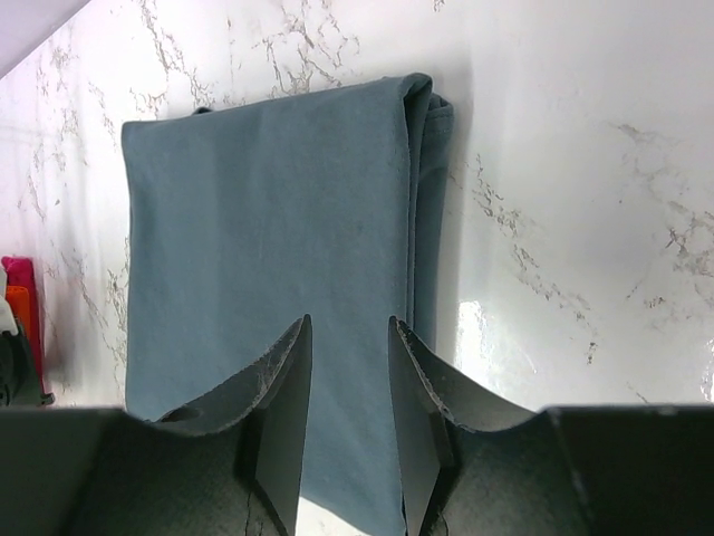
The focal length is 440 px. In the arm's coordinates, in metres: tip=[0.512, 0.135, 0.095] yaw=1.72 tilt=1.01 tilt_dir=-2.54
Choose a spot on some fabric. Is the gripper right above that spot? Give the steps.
Fabric: pixel (283, 206)
Where the gripper would land: (441, 311)
Offset right in the picture ≈ -0.075 m
Offset up in the picture ≈ 0.054 m
Picture right, in the arm's axes = (cos(yaw), sin(yaw)) = (cos(1.72), sin(1.72)) = (-0.149, 0.989)
Picture up, in the arm's axes = (-sin(yaw), cos(yaw)) = (-0.989, -0.149)
Move = offset right × picture right + offset up × picture up = -0.075 × (-0.149, 0.989) + 0.054 × (-0.989, -0.149) = (-0.042, -0.082) m
New position = tip + move = (0.512, 0.135) + (-0.042, -0.082) = (0.470, 0.053) m
Length of the move = √((-0.042)² + (-0.082)²) = 0.092 m
Lined up (within 0.02 m)? 0.092 ≥ 0.02, so no
